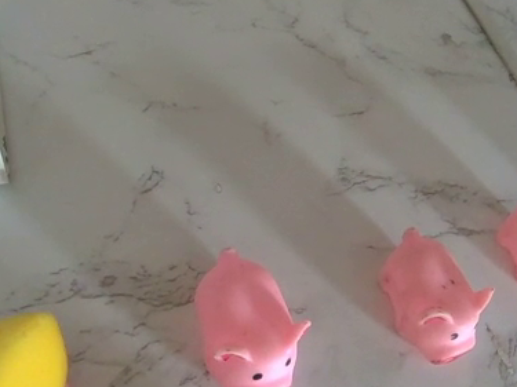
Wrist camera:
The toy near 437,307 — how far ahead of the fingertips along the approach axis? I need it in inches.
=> 3.0
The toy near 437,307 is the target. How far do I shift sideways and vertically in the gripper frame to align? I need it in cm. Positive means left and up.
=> [-4.9, -6.1]
